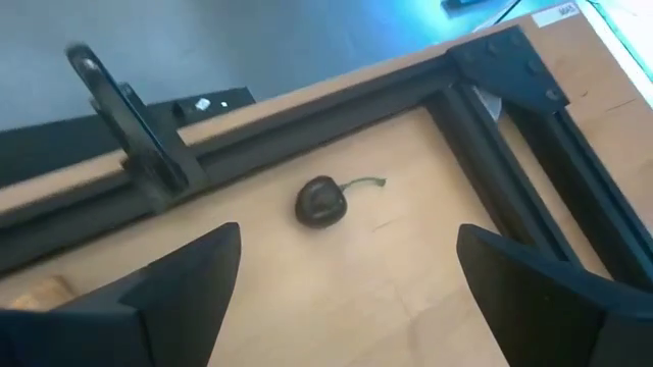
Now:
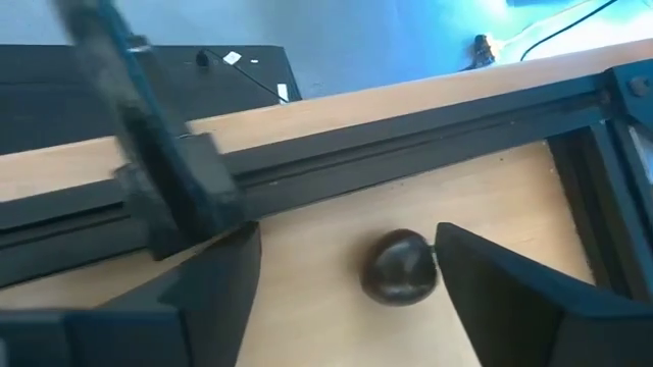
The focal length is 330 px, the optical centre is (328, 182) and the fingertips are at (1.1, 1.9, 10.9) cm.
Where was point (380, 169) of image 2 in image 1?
[297, 140]
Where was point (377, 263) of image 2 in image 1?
[302, 199]
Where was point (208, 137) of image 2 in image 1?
[179, 136]
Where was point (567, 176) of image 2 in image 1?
[443, 127]
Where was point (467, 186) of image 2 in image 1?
[373, 145]
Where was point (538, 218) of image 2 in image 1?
[427, 159]
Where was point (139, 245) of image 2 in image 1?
[146, 210]
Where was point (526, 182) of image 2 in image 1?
[415, 136]
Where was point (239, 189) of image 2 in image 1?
[202, 166]
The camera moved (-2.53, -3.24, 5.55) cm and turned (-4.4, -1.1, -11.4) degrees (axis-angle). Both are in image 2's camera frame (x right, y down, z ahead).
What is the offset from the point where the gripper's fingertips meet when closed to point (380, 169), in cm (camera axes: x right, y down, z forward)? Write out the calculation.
In image 1: (297, 140)
Lens distortion: small
Without the rotation = (297, 140) rotated by (4.4, 1.1, 11.4) degrees = (315, 109)
Disparity in x = 315 - 380 = -65 px
Pixels from centre = 315 - 328 = -13 px
Depth = (focal length · move right - pixels from centre · move ahead) / disparity = (330 · (-2.53) - (-13) · 5.55) / (-65) = (-834.9 - (-72.15)) / (-65) = -762.75 / (-65) = 11.7 cm
Right of the camera = (x - centre x) · depth / focal length = (380 - 328) · 11.7 / 330 = 1.8 cm
Down from the camera = (y - centre y) · depth / focal length = (169 - 182) · 11.7 / 330 = -0.5 cm
Offset = (right, down, depth) - fingertips = (1.8, -0.5, 11.7) - (1.1, 1.9, 10.9) = (0.7, -2.4, 0.8) cm
If I closed now, would that point be between the fingertips? no
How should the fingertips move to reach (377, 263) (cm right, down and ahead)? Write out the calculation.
In image 1: (302, 199)
Lens distortion: small
Without the rotation = (302, 199) rotated by (4.4, 1.1, 11.4) degrees = (308, 169)
Disparity in y = 169 - 263 = -94 px
Pixels from centre = 169 - 182 = -13 px
Depth = (focal length · move down - pixels from centre · move ahead) / disparity = (330 · (-3.24) - (-13) · 5.55) / (-94) = (-1069.2 - (-72.15)) / (-94) = -997.05 / (-94) = 10.6 cm
Right of the camera = (x - centre x) · depth / focal length = (377 - 328) · 10.6 / 330 = 1.6 cm
Down from the camera = (y - centre y) · depth / focal length = (263 - 182) · 10.6 / 330 = 2.6 cm
Offset = (right, down, depth) - fingertips = (1.6, 2.6, 10.6) - (1.1, 1.9, 10.9) = (0.5, 0.7, -0.3) cm
If I closed now, would that point be between the fingertips? yes
